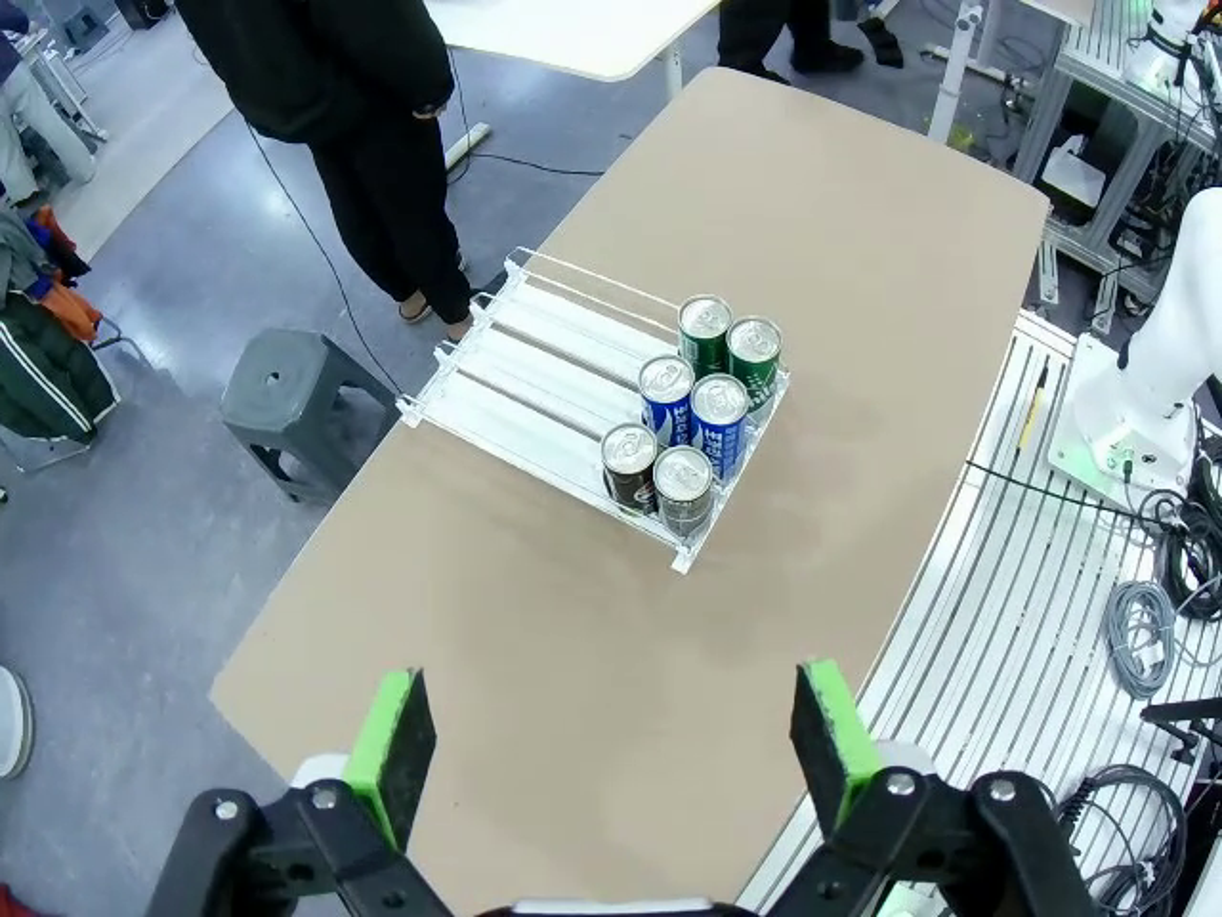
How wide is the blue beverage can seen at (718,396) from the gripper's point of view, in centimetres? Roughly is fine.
Around 5 cm, I'd say.
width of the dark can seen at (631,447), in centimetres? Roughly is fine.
My estimate is 4 cm.
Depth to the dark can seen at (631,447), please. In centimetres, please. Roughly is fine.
That's 61 cm.
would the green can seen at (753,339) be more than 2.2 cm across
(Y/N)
Y
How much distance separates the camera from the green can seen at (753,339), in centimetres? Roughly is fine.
Approximately 62 cm.
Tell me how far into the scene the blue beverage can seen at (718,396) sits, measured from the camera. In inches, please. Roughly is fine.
It's about 24 in away.
